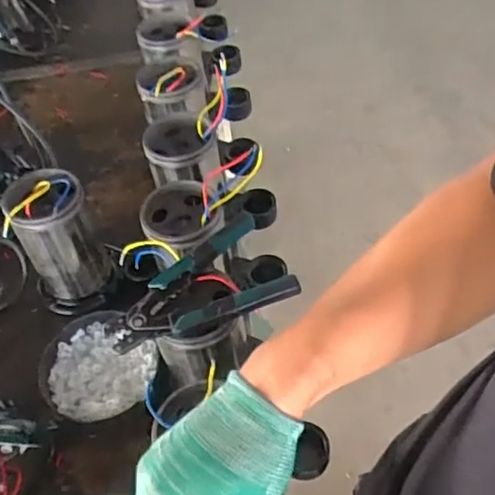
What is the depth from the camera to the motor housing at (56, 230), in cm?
71.3
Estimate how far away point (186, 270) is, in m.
0.531
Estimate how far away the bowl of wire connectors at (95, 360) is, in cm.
69.6
